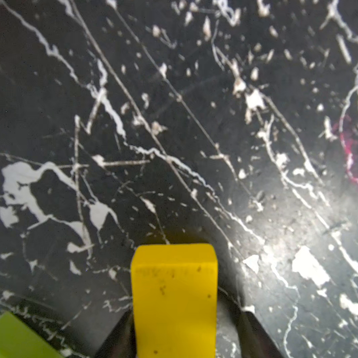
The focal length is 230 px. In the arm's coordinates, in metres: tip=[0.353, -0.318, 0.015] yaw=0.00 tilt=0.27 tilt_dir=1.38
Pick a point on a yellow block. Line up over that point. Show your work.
Yellow block: at (173, 314)
Spot straight below the gripper: (193, 324)
Error right in the image ≈ -0.008 m
Error up in the image ≈ 0.015 m
Image right, in the arm's axes = (cos(yaw), sin(yaw)) = (cos(0.00), sin(0.00)) = (1.000, 0.000)
Image up, in the arm's axes = (-sin(yaw), cos(yaw)) = (0.000, 1.000)
Move = error right × image right + error up × image up = -0.008 × (1.000, 0.000) + 0.015 × (0.000, 1.000) = (-0.008, 0.015) m
New position = tip + move = (0.353, -0.318) + (-0.008, 0.015) = (0.345, -0.303) m
Length of the move = √((-0.008)² + 0.015²) = 0.017 m
Lined up before the move (within 0.02 m)? 0.017 < 0.02, so yes
